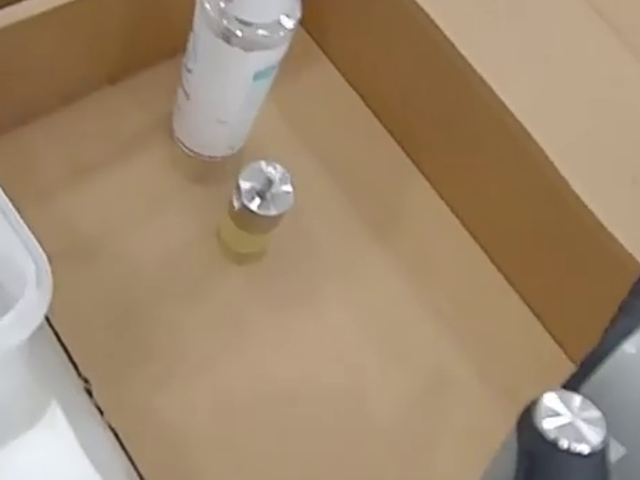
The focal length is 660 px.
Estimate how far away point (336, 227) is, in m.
0.335
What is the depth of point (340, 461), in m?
0.289
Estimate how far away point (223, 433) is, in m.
0.283
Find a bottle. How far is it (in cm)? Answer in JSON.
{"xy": [235, 36], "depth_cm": 25.3}
